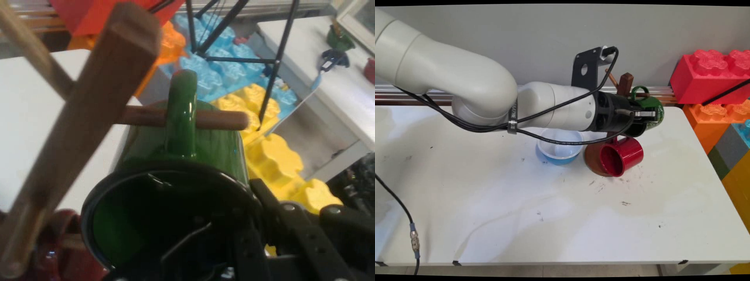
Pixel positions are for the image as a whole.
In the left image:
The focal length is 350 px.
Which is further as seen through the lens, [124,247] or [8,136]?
[8,136]

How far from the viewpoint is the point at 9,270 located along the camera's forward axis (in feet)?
0.450

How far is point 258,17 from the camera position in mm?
1425

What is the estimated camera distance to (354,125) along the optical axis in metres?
1.176

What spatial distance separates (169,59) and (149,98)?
11.3cm

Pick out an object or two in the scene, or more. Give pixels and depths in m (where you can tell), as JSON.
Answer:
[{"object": "green mug", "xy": [175, 170]}, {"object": "wooden rack", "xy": [87, 123], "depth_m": 0.156}]

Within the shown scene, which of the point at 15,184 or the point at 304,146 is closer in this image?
the point at 15,184

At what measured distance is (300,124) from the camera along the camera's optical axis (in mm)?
2355

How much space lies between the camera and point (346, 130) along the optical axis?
119.9cm

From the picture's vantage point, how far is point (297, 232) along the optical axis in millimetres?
113

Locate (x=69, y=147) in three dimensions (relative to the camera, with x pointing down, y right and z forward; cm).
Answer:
(0.4, -5.5, 16.7)

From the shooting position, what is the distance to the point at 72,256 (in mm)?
261

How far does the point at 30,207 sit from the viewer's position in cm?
18.5

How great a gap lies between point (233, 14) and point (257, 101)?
0.241 metres

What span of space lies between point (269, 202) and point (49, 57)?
4.26 inches

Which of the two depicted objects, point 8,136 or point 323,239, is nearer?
point 323,239

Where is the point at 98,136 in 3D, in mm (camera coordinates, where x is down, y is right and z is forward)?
(-1, -41, 162)

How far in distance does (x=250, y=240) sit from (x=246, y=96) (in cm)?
91.6
